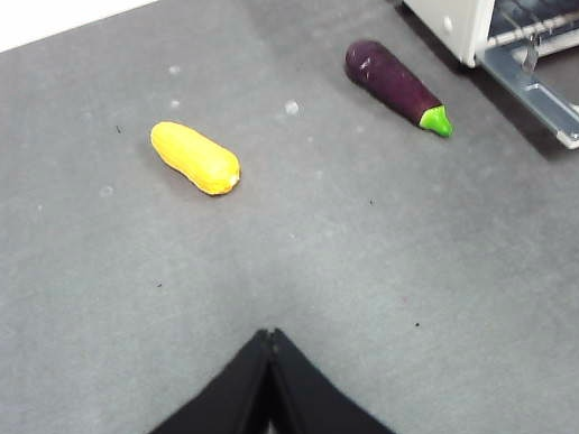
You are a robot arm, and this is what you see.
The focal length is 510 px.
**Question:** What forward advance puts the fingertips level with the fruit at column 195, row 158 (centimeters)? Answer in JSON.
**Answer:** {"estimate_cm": 41}

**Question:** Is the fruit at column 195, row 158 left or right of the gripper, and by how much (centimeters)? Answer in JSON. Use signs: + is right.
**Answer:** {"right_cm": -8}

